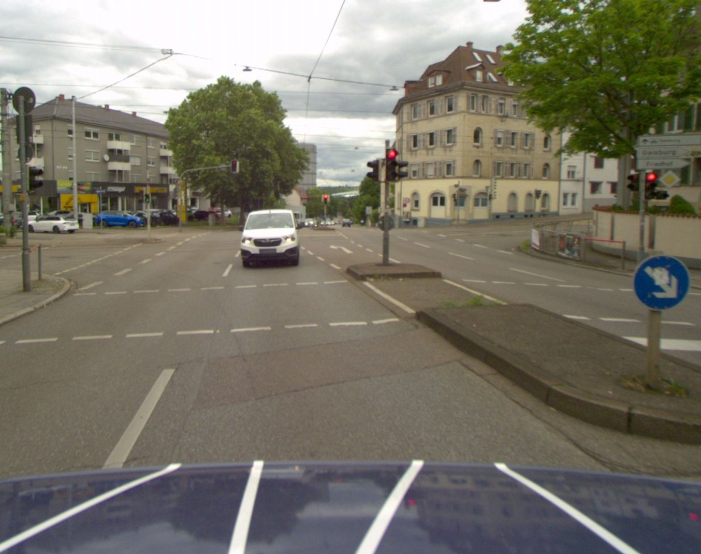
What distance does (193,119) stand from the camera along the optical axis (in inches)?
1874

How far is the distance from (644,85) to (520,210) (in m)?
34.5

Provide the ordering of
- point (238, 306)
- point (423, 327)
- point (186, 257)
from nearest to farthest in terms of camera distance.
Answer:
1. point (423, 327)
2. point (238, 306)
3. point (186, 257)

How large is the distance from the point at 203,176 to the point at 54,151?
69.7 feet

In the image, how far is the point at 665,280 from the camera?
16634 mm

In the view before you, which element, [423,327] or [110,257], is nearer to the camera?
[423,327]

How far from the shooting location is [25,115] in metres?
8.63

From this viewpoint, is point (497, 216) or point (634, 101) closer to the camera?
point (634, 101)

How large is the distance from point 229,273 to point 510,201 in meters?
42.7

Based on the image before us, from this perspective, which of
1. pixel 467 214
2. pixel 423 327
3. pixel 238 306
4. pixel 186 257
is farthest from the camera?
pixel 467 214

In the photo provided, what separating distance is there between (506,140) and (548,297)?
4152 centimetres

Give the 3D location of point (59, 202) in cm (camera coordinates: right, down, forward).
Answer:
(-3467, -866, 5012)

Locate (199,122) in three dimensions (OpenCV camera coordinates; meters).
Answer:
(-16.32, -16.52, 47.28)

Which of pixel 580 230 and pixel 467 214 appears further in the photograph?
pixel 467 214

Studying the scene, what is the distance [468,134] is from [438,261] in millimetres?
29352

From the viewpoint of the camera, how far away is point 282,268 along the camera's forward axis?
14.7 metres

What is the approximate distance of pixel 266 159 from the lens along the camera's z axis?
176 feet

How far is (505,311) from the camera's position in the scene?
9.56 m

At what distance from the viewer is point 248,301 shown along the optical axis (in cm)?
924

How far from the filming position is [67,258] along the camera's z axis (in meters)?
18.3

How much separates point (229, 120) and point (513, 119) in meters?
28.8

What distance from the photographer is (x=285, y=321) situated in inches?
338

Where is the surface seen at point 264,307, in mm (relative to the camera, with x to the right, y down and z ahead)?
(-1665, 568, 8807)
